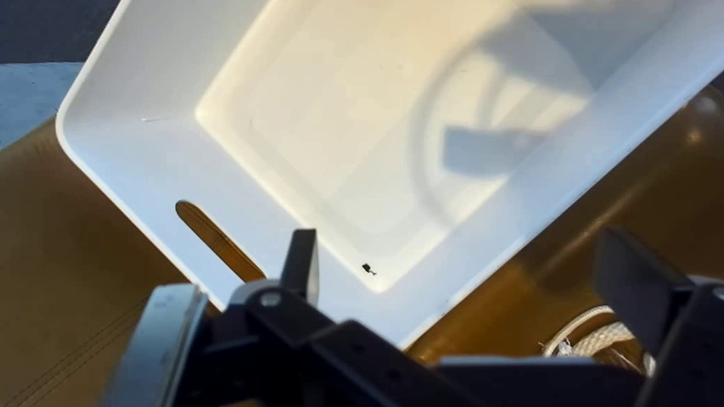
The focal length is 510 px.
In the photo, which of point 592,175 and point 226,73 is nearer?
point 592,175

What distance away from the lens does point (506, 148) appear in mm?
444

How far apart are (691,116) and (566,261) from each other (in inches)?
6.26

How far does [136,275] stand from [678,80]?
16.89 inches

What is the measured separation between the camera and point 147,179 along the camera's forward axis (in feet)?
1.34

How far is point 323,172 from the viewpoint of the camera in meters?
0.49

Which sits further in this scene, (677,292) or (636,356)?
(636,356)

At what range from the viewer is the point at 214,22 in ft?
1.41

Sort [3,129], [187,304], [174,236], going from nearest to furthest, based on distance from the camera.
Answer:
[187,304] → [174,236] → [3,129]

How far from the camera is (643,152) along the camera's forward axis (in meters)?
0.43

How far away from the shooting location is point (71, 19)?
121.0 centimetres

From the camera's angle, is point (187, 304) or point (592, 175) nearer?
point (187, 304)

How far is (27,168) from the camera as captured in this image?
1.481 feet

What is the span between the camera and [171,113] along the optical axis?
47.5 centimetres

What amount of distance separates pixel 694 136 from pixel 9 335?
545mm

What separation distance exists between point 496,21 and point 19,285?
16.70 inches

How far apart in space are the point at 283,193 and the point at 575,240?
0.28 m

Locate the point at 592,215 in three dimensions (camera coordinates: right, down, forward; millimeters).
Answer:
(204, 11, 453)

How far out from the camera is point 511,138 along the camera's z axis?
1.446 ft

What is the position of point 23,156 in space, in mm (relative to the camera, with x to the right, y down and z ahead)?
(-301, -42, 458)

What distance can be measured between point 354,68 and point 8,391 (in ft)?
1.15

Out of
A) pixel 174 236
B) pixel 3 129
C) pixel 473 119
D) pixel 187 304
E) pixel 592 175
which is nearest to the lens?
pixel 187 304

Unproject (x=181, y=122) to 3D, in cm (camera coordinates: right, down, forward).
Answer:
(-17.1, -7.8, 48.8)
